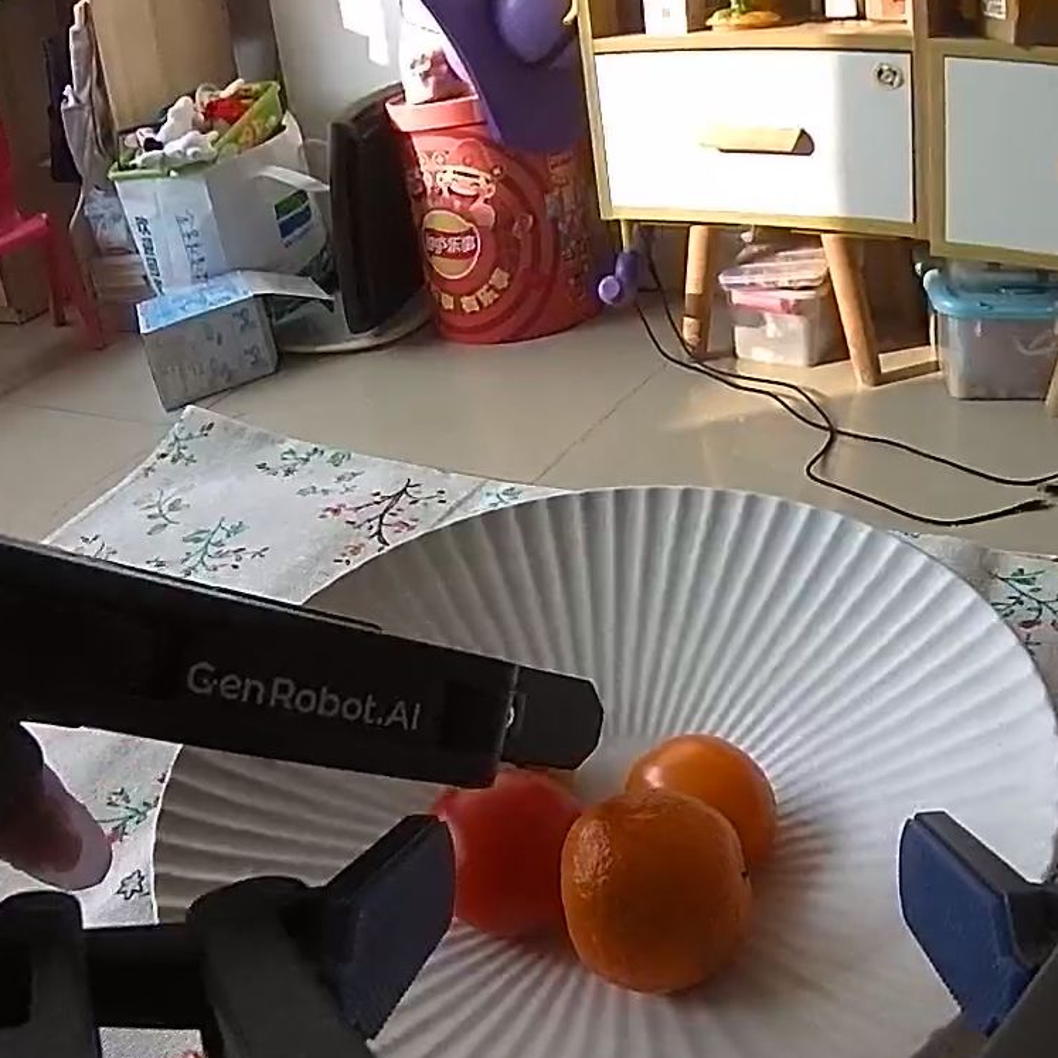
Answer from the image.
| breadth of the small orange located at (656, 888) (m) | 0.038 |
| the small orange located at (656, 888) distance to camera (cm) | 19.7 |
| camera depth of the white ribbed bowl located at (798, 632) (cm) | 28.2 |
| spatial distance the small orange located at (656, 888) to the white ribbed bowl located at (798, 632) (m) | 0.103 |
